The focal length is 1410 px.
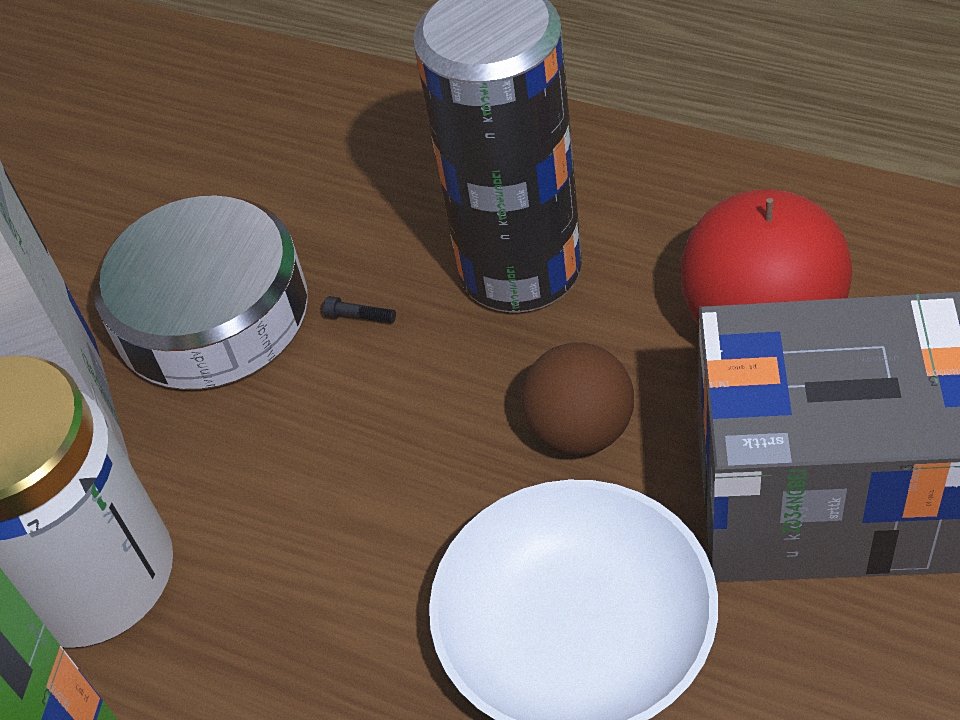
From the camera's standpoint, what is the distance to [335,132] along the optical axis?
0.673 m

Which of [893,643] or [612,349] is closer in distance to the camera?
[893,643]

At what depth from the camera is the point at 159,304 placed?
1.873 ft

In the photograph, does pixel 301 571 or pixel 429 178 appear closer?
pixel 301 571

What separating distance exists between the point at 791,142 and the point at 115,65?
1163 mm

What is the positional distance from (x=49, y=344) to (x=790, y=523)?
0.872 ft

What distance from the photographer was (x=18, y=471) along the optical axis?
0.443 m

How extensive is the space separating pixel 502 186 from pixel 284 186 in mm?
161

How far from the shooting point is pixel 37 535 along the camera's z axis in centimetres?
45.5

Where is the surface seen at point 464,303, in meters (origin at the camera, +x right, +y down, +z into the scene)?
(-0.007, -0.024, 0.599)

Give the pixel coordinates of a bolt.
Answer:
[356,311]

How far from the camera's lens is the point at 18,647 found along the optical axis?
1.024ft

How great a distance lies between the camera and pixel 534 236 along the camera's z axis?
1.813ft

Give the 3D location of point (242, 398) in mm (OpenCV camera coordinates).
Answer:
(-98, 16, 581)

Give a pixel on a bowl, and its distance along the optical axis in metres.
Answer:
(574, 605), 0.501 metres

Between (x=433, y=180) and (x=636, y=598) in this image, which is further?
(x=433, y=180)

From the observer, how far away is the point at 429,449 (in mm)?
555

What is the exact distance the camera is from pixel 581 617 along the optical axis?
1.634ft

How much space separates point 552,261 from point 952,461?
18.9 centimetres
